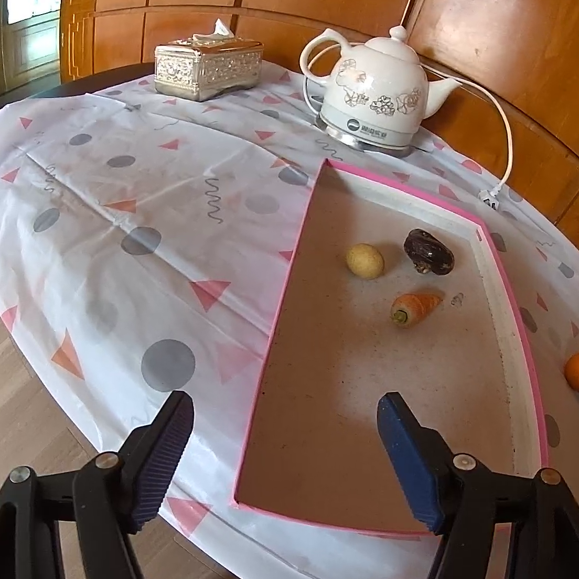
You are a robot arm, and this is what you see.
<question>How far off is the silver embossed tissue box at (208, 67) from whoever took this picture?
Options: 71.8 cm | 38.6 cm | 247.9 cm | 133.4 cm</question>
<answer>38.6 cm</answer>
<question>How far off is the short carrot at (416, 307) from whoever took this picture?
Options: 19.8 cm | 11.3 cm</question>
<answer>19.8 cm</answer>
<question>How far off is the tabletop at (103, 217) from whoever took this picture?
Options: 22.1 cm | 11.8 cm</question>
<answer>22.1 cm</answer>
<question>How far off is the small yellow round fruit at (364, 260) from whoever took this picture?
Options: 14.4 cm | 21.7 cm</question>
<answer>21.7 cm</answer>
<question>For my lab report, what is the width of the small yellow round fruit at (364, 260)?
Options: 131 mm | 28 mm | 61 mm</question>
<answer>28 mm</answer>
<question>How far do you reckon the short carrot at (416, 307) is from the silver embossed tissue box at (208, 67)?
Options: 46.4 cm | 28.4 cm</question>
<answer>46.4 cm</answer>
